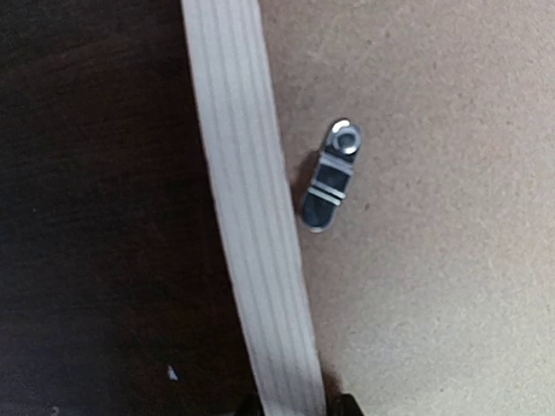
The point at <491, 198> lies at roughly 0.095 m from the camera.
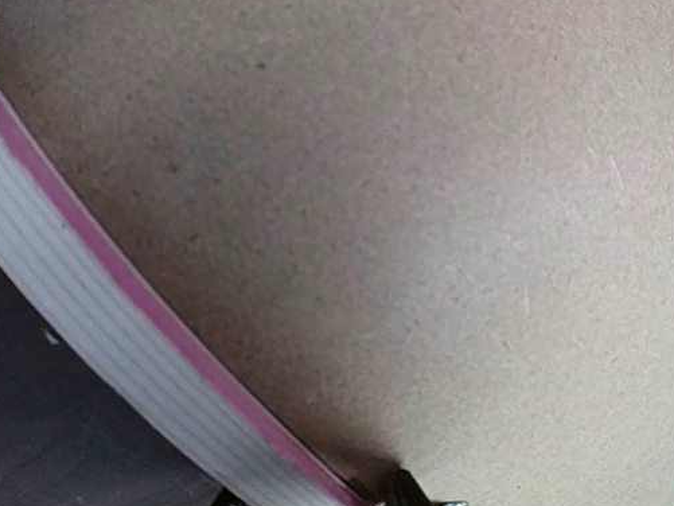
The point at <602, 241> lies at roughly 0.080 m from the camera.
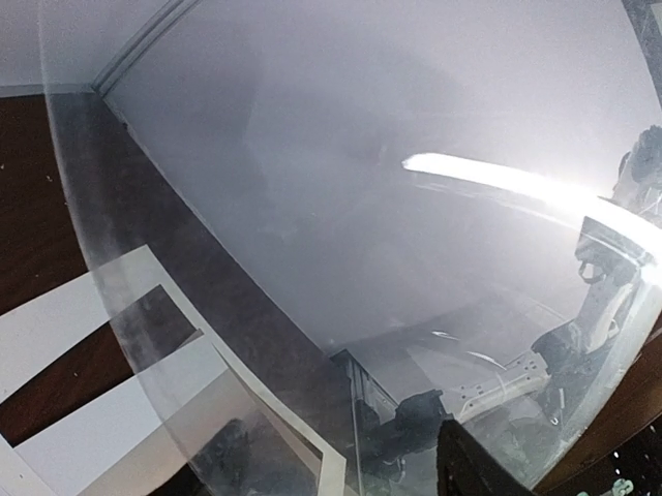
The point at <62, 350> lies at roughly 0.207 m from the camera.
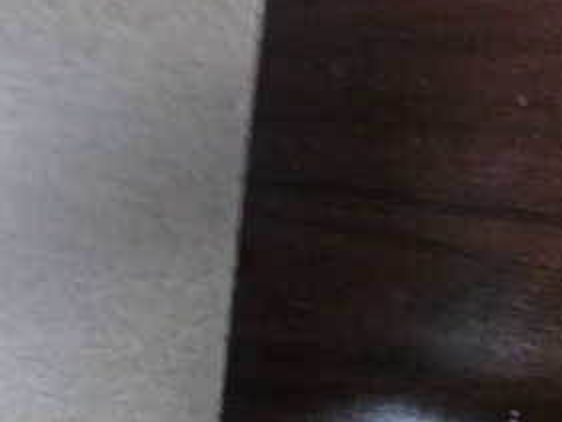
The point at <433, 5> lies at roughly 0.107 m from the camera.
